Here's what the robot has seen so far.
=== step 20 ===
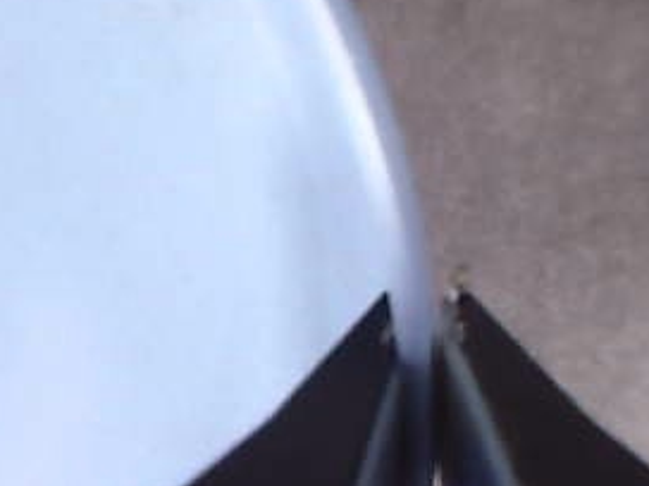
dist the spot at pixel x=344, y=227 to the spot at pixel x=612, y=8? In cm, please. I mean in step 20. 19.2 centimetres
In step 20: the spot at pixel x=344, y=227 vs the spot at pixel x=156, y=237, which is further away the spot at pixel x=156, y=237
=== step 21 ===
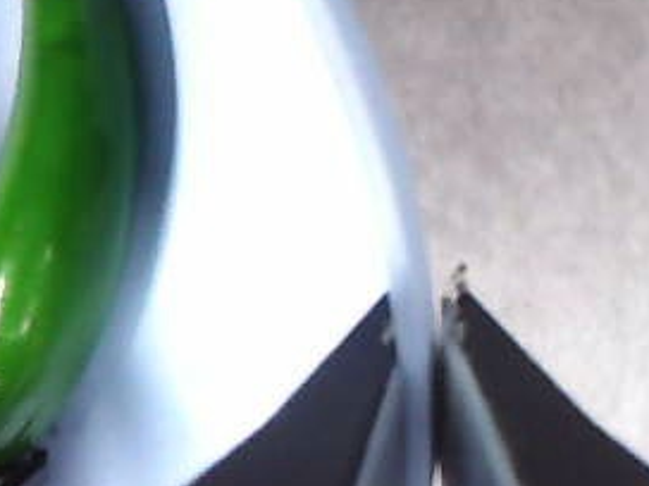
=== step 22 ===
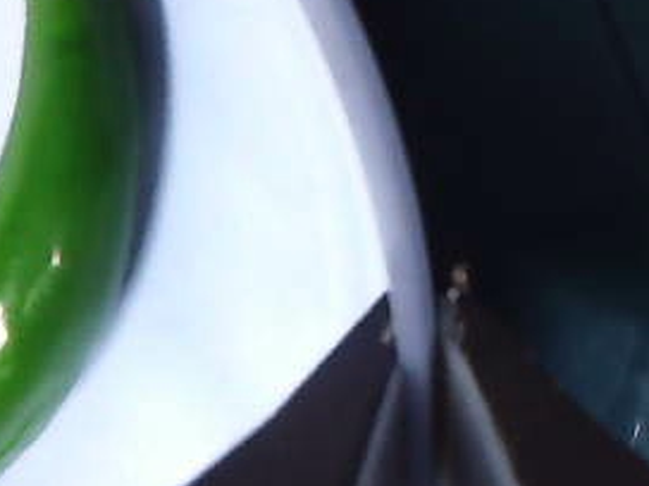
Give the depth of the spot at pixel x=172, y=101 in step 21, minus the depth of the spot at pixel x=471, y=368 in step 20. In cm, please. 5.0 centimetres
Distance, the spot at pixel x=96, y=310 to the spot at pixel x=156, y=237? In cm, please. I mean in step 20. 2.0 centimetres
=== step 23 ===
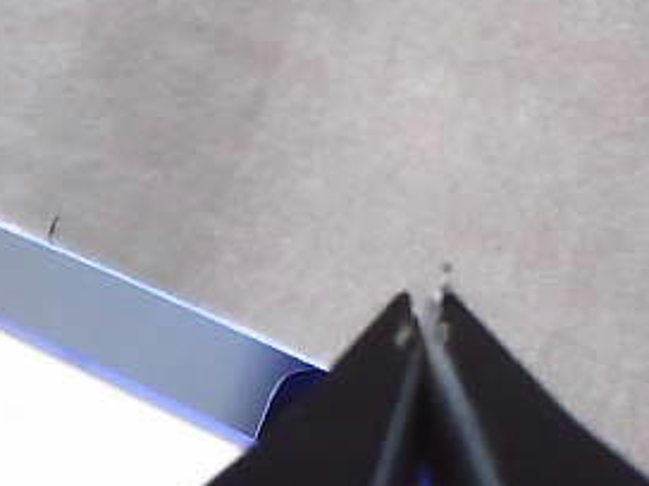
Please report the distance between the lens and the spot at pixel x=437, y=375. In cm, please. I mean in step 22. 12.0 centimetres
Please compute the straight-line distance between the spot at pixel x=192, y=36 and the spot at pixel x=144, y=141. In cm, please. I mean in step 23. 4.8 centimetres
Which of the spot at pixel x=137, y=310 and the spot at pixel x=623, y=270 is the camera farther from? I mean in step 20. the spot at pixel x=623, y=270
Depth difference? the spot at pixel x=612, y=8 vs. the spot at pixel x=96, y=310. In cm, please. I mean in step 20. 12.4 centimetres
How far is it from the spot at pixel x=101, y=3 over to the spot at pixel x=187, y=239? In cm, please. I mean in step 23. 11.7 centimetres
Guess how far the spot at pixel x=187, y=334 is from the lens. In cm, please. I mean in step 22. 16.7 centimetres
